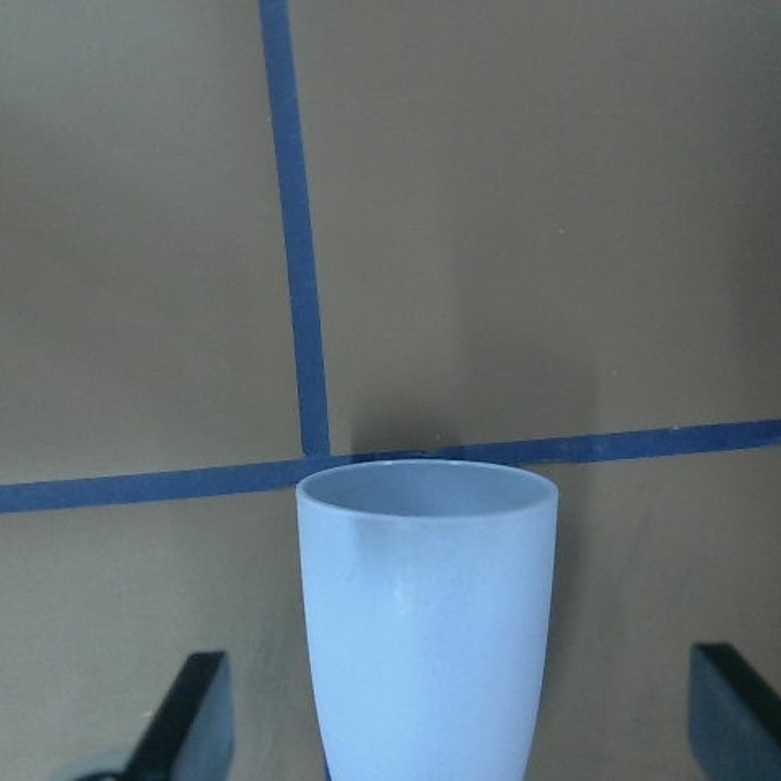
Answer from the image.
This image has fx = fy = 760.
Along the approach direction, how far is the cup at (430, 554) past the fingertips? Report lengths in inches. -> 1.3 inches.
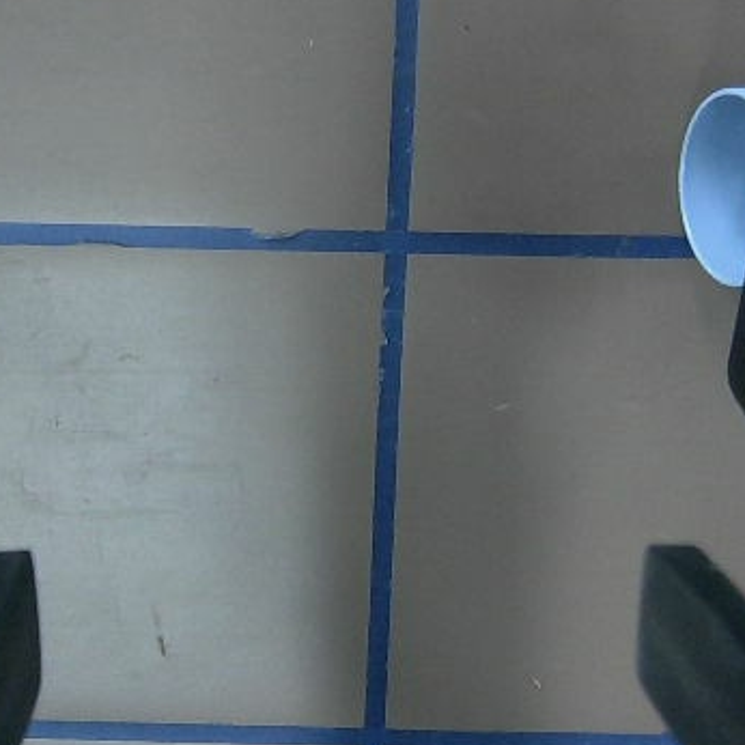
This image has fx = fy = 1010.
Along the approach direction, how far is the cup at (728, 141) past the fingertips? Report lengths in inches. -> 11.0 inches.
